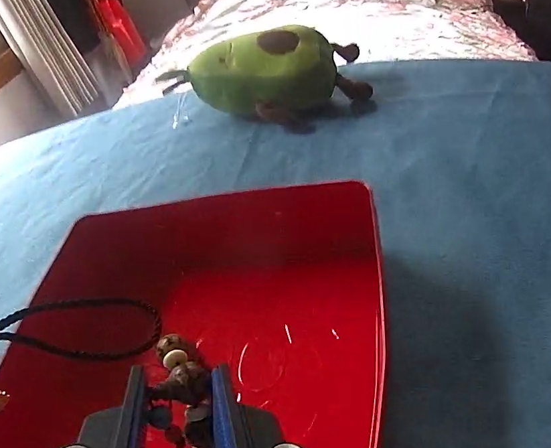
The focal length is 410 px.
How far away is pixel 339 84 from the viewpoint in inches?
18.96

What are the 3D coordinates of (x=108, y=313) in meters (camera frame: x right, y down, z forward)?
(-0.144, 0.077, 0.329)

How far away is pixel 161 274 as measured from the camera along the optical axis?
349 millimetres

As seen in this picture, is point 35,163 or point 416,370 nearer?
point 416,370

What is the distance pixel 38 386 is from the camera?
0.256 m

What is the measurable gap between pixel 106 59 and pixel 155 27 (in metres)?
0.559

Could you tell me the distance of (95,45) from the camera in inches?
79.69

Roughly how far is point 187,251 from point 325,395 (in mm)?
171

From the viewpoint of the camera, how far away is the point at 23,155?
2.249 feet

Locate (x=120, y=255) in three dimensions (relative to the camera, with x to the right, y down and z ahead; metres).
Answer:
(-0.140, 0.028, 0.354)

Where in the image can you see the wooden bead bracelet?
(189,398)

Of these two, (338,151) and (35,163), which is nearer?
(338,151)

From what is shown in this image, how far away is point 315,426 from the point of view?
8.93 inches

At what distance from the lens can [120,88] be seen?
2204 mm

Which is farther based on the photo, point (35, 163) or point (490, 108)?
point (35, 163)

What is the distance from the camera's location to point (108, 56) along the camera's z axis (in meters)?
2.071

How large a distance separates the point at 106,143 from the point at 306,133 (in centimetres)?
32.3

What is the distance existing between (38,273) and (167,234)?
0.184 meters
